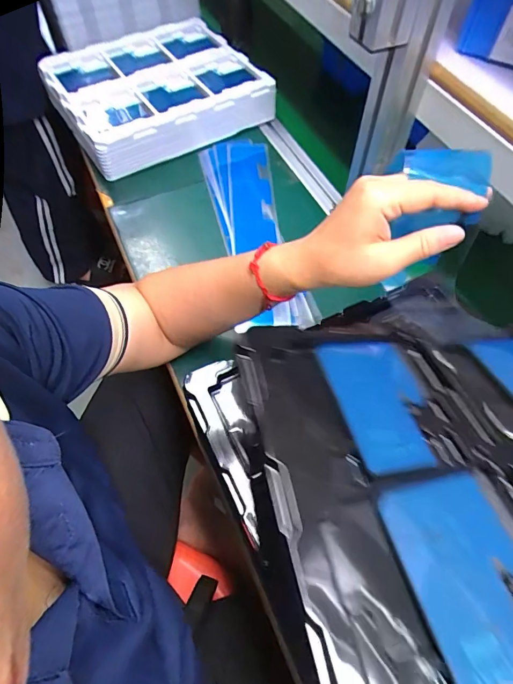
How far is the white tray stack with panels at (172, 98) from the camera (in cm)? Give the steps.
Edges: (79, 145), (269, 76)
Actual size ≈ 35.8 cm
Apparent size = √((269 - 79)² + (145 - 76)²) = 202 px
Focal length ≈ 410 px
Depth = focal length × actual size / apparent size = 410 × 35.8 / 202 = 72.7 cm
